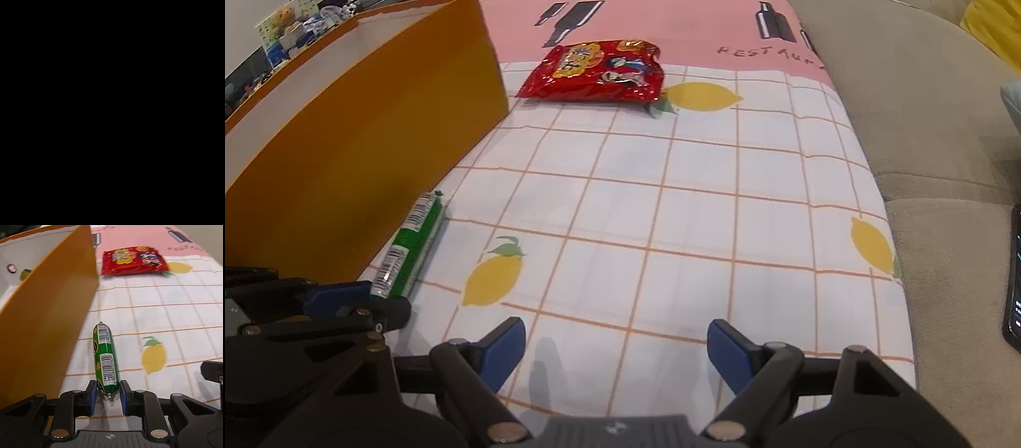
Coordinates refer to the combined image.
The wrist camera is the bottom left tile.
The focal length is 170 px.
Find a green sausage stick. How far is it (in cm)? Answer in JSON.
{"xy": [106, 359], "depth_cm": 15.4}
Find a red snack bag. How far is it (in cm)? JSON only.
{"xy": [133, 260], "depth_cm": 27.4}
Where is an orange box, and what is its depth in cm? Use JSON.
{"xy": [46, 310], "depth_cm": 12.8}
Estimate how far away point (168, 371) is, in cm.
17.5
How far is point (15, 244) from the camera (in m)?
0.22
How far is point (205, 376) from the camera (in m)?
0.14
